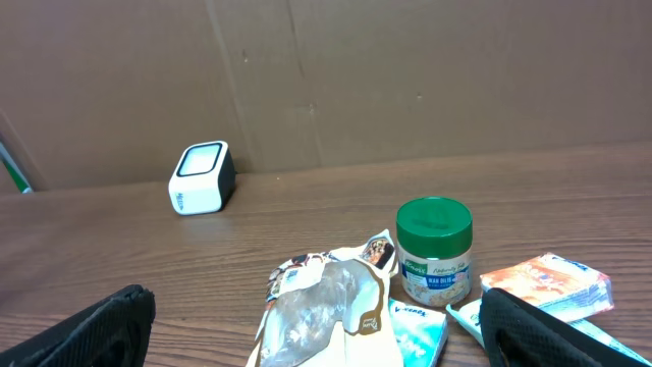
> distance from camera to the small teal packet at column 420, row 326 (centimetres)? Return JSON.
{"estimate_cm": 26}
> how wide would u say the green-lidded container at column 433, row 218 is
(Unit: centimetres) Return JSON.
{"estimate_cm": 6}
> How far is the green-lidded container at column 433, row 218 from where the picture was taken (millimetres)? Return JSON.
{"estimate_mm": 291}
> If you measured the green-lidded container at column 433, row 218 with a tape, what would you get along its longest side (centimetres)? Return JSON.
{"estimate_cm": 10}
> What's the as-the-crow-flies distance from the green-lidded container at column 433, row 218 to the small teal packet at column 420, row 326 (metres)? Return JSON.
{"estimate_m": 0.09}
